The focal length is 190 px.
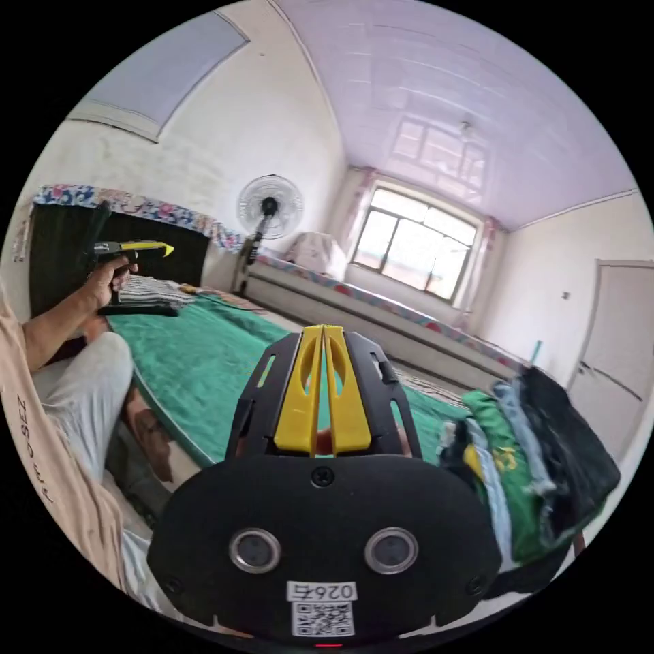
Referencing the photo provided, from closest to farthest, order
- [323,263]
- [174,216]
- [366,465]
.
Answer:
[366,465] < [174,216] < [323,263]

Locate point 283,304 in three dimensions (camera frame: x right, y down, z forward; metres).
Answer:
(-0.524, -0.311, 2.094)

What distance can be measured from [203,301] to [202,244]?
0.615 meters

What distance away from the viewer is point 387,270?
4.132 meters

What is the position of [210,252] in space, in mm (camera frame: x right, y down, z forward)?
(-1130, -754, 1533)

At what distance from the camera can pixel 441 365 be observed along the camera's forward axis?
1.880 m

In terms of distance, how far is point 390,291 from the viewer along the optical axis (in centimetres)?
405.3

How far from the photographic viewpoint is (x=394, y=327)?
1902 mm

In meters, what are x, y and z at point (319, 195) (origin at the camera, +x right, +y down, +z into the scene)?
(-0.203, -2.546, 3.065)

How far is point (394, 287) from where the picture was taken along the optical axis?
4.036 meters

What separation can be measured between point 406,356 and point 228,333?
169.3 cm

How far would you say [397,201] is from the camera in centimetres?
377.0

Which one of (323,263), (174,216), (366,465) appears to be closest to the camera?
(366,465)

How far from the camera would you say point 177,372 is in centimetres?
52.4

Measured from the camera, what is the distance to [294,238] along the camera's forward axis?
3.061 metres

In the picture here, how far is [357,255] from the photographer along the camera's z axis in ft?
13.745

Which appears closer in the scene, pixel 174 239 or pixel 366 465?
pixel 366 465

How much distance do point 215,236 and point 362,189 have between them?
140.04 inches

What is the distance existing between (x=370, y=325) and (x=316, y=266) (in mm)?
1557

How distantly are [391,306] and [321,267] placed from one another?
5.153 ft

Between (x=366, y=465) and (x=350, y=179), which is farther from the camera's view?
(x=350, y=179)

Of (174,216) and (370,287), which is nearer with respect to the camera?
(174,216)

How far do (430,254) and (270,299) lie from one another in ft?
12.218
